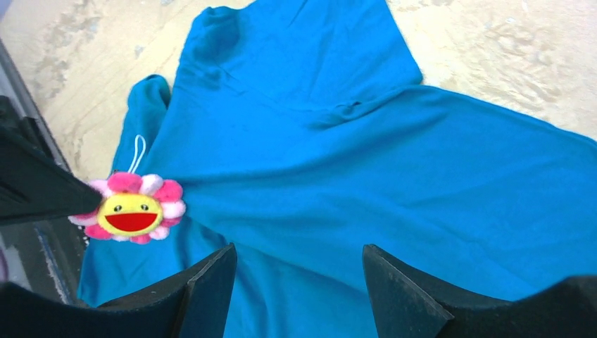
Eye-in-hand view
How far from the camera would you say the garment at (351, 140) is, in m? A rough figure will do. 0.25 m
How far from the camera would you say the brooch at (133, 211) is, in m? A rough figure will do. 0.21 m
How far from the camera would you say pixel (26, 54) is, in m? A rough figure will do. 0.48 m
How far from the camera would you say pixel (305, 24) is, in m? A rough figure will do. 0.29 m
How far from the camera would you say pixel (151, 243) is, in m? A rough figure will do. 0.33 m
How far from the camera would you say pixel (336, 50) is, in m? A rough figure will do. 0.27 m
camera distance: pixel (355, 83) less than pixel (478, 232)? no
